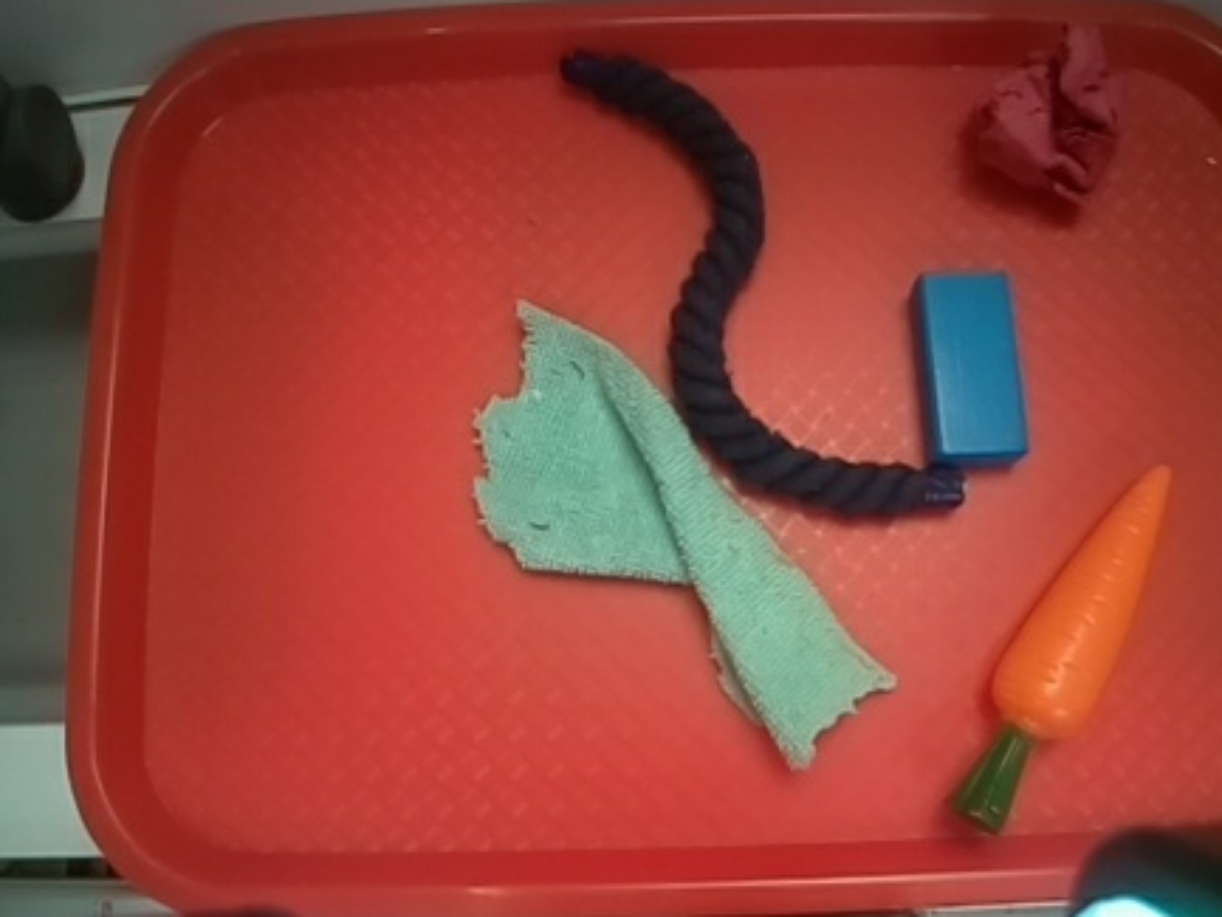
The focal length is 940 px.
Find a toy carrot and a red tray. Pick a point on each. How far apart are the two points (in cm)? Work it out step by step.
Toy carrot: pixel (1079, 633), depth ≈ 28.2 cm
Red tray: pixel (317, 754), depth ≈ 28.6 cm
Offset in the image plane ≈ 23.8 cm
Depth offset = 28.6 - 28.2 = 0.4 cm
Straight-line distance = √(offset in the image plane² + depth offset²) = √(23.8² + 0.4²) = 23.8 cm
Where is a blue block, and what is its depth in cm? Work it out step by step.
Pixel: (972, 365)
Opposite edges: (964, 274), (980, 465)
Size in pixels = √((980 - 964)² + (465 - 274)²) = 192 px
Real size ≈ 6.2 cm
Depth = focal length × real size / size in pixels = 940 × 6.2 / 192 = 30.4 cm
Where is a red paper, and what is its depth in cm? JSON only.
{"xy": [1048, 119], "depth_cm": 28.5}
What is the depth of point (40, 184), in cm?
30.0
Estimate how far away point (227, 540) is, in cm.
29.3
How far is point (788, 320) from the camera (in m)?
0.305
